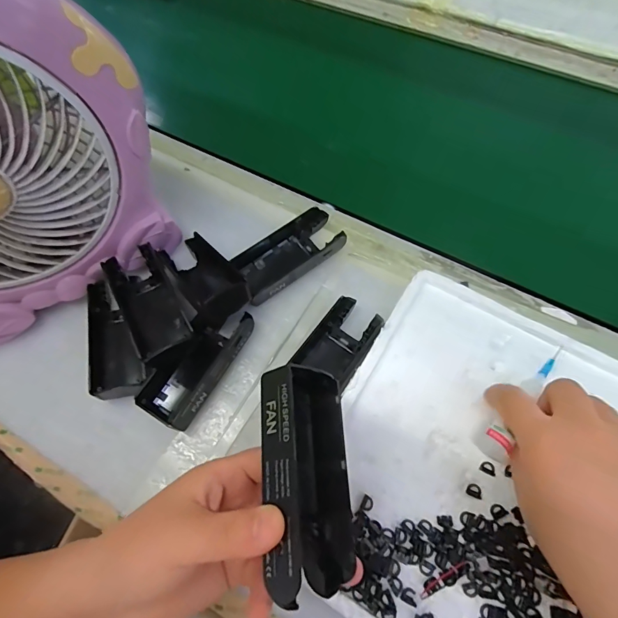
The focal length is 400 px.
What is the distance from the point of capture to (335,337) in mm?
346

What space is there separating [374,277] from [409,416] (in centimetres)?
13.2

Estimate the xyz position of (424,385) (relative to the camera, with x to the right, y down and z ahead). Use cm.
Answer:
(9.2, 6.1, 31.3)

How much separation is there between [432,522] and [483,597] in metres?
0.051

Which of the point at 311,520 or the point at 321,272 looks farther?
the point at 321,272

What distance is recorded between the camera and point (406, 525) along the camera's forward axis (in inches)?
10.83

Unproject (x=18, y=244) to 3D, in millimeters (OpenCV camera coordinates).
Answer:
(-230, -51, 313)

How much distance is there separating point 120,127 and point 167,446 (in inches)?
9.78

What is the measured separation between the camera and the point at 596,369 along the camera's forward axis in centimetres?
30.0

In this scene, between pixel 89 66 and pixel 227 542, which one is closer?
pixel 227 542

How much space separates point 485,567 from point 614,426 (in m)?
0.119

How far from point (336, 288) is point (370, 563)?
21.7 cm

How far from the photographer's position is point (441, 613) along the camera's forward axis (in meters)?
0.255

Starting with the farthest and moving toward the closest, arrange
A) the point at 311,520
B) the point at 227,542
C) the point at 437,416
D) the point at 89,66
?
the point at 437,416
the point at 89,66
the point at 311,520
the point at 227,542

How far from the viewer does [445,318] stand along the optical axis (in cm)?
32.9

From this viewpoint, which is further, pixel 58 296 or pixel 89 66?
pixel 58 296

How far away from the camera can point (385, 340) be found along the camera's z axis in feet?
1.058

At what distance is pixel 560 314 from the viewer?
0.351 metres

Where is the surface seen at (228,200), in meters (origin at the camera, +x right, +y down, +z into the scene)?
(-0.086, -0.116, 0.422)

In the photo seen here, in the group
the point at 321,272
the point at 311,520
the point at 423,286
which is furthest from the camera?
the point at 321,272

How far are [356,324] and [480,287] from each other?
0.123m

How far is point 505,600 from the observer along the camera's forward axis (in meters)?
0.255

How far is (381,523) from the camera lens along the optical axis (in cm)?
27.6
